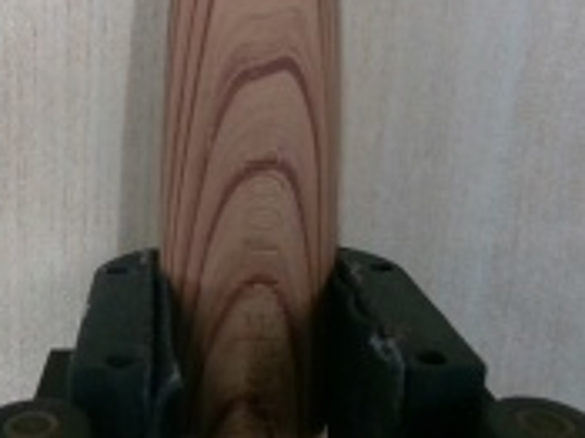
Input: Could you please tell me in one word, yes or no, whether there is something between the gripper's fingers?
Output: Yes
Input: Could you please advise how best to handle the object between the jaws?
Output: Grip it firmly by its sides.
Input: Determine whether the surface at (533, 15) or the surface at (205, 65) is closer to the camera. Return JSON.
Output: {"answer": "surface at (205, 65)"}
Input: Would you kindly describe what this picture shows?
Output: A piece of wood with curved, dark grain lines sits between two black gripper fingers, in front of a pale surface.
